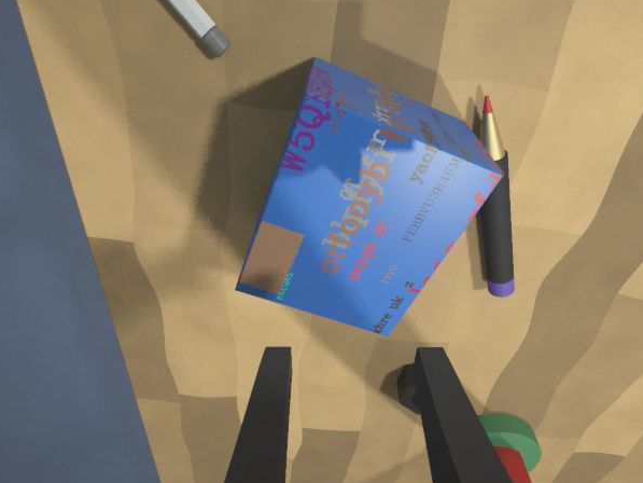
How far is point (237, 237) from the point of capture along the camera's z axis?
0.853 ft

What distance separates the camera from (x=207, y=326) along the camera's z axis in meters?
0.308

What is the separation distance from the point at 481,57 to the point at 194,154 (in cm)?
15.7

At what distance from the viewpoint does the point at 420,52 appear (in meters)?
0.193

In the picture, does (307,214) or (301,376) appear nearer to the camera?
(307,214)

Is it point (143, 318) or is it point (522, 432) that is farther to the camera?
point (522, 432)

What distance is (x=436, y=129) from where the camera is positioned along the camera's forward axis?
17.3cm

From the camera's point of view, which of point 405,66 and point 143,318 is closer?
point 405,66

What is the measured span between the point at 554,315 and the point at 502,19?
0.204m

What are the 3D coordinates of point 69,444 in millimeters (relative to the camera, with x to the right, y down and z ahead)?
(-1038, 836, 1700)

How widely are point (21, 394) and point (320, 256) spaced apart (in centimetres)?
180.1

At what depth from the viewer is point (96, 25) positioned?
193 millimetres

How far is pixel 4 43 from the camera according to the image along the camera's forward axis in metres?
0.818

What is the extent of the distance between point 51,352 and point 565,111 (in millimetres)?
1600

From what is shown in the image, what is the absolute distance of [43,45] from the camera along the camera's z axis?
0.652 feet

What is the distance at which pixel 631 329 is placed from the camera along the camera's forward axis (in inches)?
11.56

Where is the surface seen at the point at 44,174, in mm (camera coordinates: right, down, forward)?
(-662, -161, 982)

